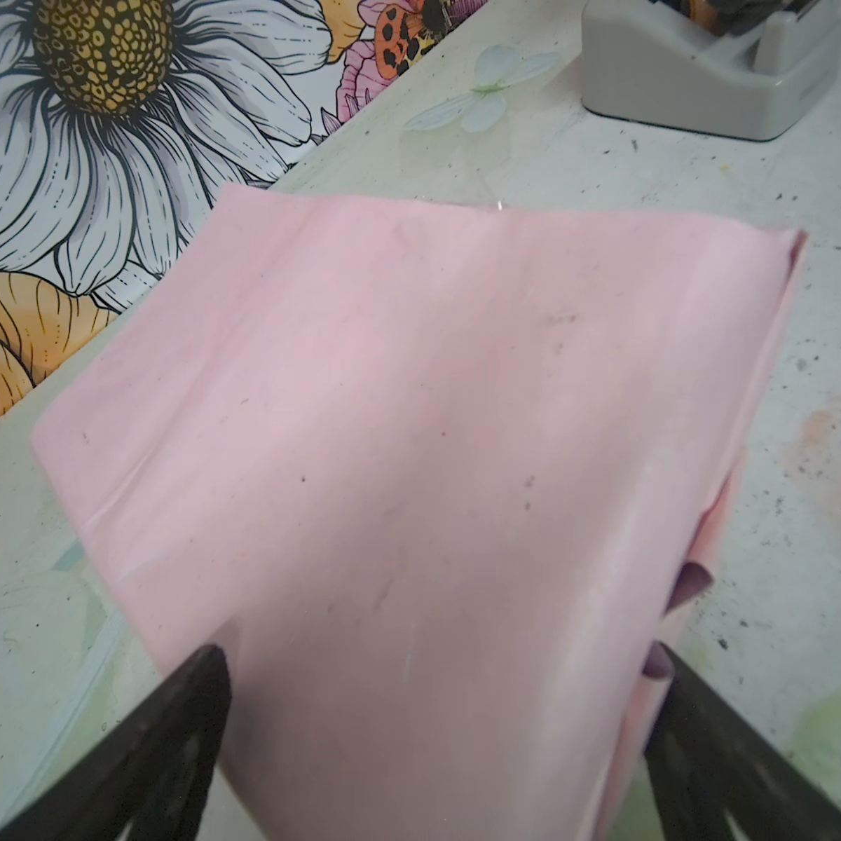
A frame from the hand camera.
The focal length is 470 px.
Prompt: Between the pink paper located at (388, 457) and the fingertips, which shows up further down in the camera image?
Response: The fingertips.

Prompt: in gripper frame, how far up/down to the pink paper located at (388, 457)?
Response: Up 0.028 m.

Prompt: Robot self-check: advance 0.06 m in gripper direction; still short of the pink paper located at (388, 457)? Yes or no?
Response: No.

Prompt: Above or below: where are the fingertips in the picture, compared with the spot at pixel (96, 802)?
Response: Above.

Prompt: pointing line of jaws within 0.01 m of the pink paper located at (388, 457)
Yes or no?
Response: No.

